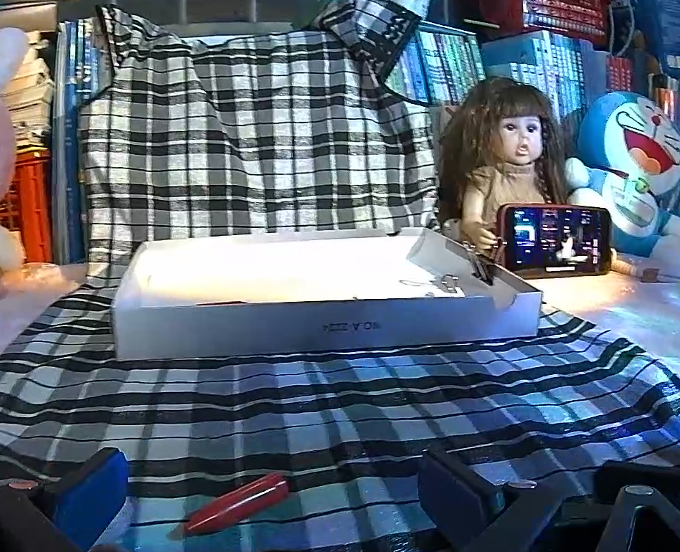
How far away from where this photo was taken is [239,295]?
0.453m

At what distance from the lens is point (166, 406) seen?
26.6 cm

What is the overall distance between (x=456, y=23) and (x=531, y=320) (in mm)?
733

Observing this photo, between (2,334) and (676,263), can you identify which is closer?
(2,334)

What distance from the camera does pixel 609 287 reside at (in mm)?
523

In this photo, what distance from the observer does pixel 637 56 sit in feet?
2.491

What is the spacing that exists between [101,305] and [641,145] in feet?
2.237

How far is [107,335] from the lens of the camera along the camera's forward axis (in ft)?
1.170

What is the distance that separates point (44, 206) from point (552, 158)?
0.613 metres

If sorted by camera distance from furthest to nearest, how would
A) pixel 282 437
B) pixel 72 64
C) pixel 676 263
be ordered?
pixel 676 263
pixel 72 64
pixel 282 437

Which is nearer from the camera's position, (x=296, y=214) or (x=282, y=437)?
(x=282, y=437)

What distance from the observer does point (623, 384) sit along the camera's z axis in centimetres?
30.7

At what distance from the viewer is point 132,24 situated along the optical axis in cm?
57.6

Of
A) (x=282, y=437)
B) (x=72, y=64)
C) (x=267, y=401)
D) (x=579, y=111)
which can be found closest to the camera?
(x=282, y=437)

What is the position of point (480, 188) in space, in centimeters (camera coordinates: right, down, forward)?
(16.9, -10.5, 62.3)

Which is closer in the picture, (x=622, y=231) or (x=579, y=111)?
(x=622, y=231)

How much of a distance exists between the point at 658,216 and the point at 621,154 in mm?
102

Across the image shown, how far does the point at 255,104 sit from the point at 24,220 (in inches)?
11.58

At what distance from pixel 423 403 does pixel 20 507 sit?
0.230m

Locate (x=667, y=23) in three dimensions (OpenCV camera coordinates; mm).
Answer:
(575, -444, 722)

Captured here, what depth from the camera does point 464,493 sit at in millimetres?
106

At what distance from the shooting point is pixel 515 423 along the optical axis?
0.858 feet

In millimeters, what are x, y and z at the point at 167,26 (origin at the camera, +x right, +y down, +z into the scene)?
(-285, -440, 826)
